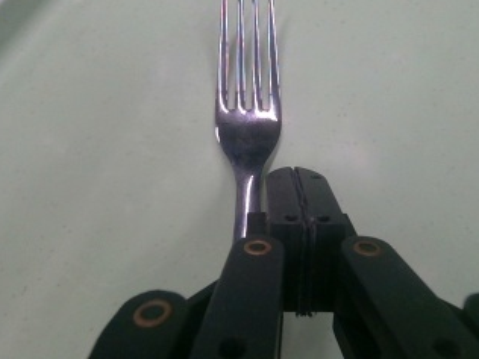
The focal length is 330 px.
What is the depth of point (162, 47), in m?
0.131
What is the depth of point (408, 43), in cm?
13.5
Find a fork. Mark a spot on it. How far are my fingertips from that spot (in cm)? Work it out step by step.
Where the fingertips would meet: pixel (286, 199), depth: about 11.4 cm
Fork: pixel (247, 120), depth: about 12.2 cm
Forward = object depth - fingertip depth = 12.2 - 11.4 = 0.8 cm
Right of the fingertips: about -1.3 cm
Down from the fingertips: about -2.9 cm
Distance = sqrt(forward^2 + right^2 + down^2) = sqrt(0.8^2 + (-1.3)^2 + (-2.9)^2) = 3.3 cm
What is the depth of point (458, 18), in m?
0.139
